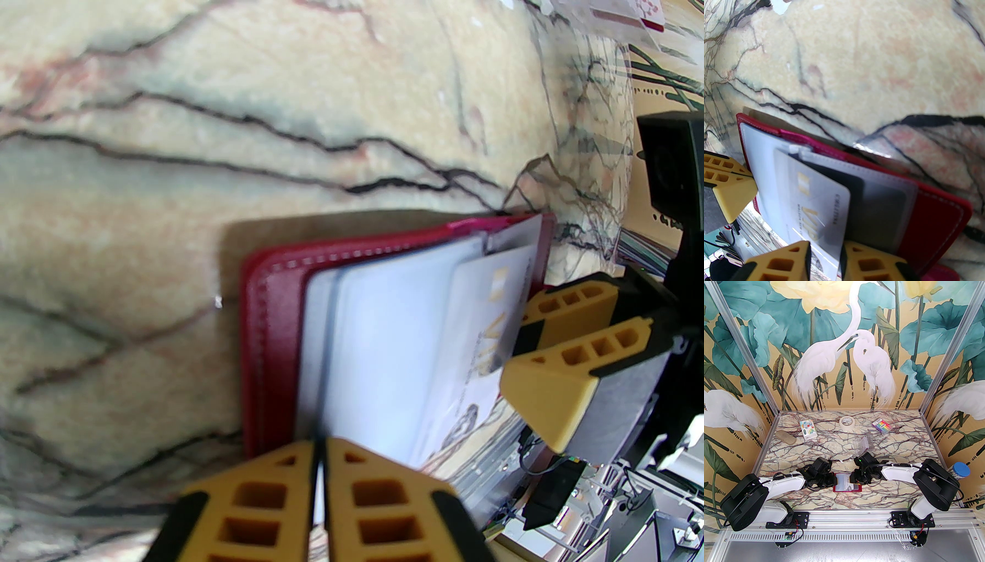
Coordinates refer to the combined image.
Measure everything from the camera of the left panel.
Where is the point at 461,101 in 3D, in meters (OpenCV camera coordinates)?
(0.041, -0.048, 0.091)

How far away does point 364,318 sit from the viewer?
7.9 centimetres

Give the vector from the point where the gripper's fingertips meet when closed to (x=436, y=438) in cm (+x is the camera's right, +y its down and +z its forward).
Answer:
(5.1, 2.0, 3.5)

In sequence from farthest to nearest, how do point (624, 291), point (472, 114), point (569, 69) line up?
point (569, 69) > point (624, 291) > point (472, 114)

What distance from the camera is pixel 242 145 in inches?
2.37

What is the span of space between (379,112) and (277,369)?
59 millimetres

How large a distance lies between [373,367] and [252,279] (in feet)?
0.13

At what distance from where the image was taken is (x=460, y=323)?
0.342ft

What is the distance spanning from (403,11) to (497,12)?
54 millimetres

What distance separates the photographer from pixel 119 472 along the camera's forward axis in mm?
63

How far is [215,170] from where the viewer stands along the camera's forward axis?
2.31 inches

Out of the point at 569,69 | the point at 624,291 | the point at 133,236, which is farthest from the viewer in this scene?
the point at 569,69

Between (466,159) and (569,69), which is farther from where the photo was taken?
(569,69)

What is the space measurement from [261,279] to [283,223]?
1.2 cm

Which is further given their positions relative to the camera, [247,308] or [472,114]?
[472,114]

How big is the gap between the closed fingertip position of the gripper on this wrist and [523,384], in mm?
82

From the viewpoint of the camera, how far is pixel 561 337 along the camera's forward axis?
12.9 centimetres

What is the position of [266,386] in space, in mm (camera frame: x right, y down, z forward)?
(-11, 24, 73)

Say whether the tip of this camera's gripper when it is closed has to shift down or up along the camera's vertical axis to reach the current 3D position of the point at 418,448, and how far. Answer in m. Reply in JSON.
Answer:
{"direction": "down", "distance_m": 0.020}

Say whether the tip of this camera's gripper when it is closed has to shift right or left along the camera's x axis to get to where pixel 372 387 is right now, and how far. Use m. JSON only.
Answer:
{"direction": "right", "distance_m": 0.019}

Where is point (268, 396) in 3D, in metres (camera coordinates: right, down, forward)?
(-0.011, 0.027, 0.074)

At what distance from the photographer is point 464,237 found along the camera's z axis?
0.326ft

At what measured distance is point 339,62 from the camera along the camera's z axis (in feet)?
0.21

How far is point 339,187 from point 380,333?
3.5 cm

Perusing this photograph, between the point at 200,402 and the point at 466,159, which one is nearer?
the point at 200,402

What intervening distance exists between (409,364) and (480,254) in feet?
0.13

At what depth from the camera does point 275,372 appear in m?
0.07
